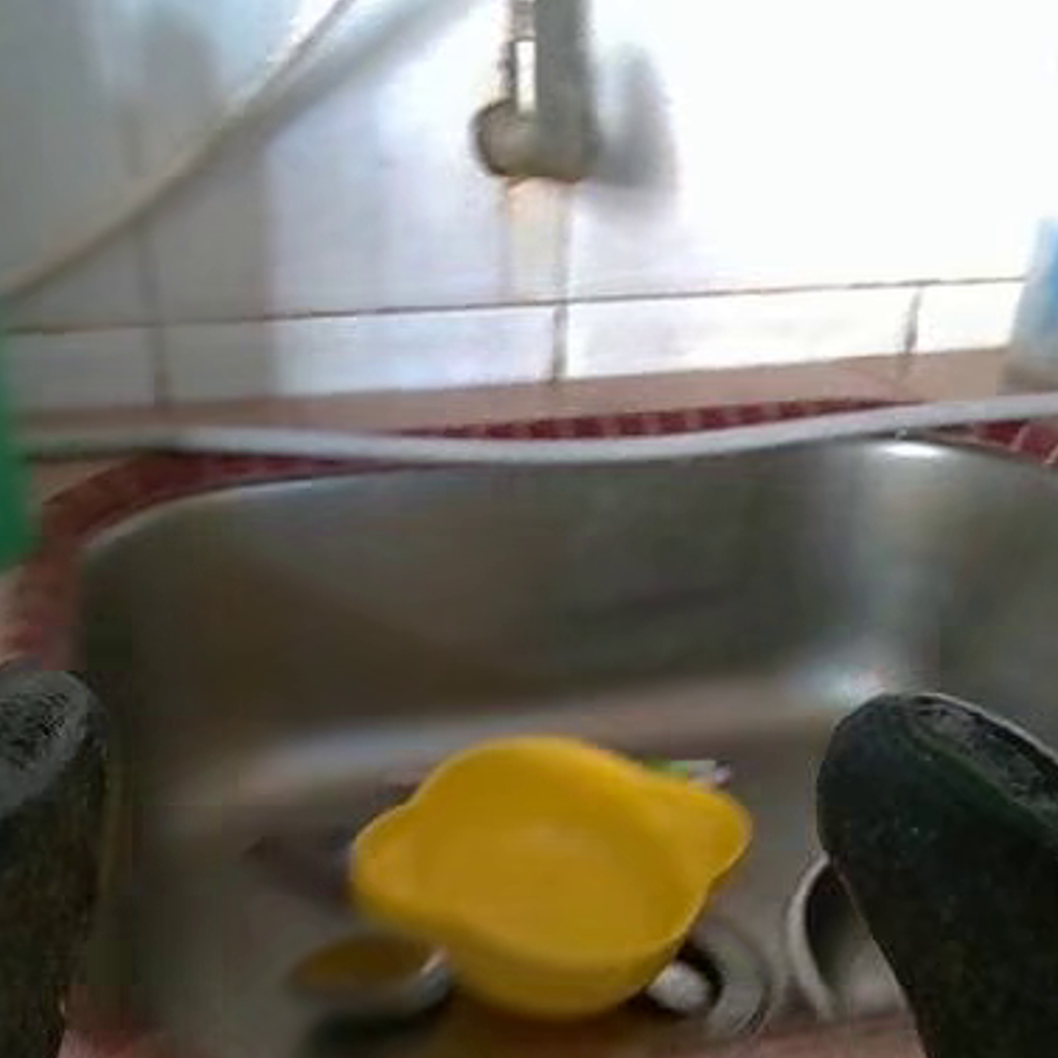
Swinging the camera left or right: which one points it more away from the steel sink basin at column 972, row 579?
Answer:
left
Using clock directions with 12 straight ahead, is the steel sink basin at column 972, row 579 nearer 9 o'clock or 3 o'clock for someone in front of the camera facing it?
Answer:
9 o'clock
